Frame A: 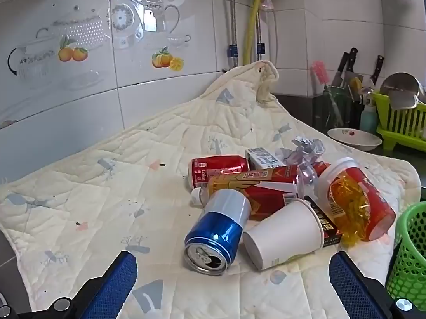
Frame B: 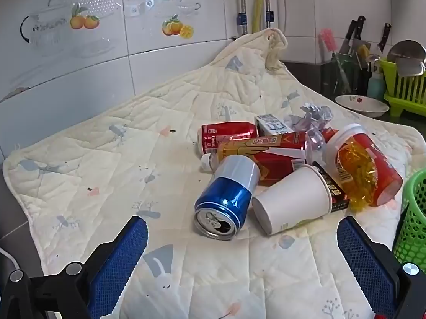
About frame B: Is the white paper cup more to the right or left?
right
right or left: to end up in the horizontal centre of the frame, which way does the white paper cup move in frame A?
left
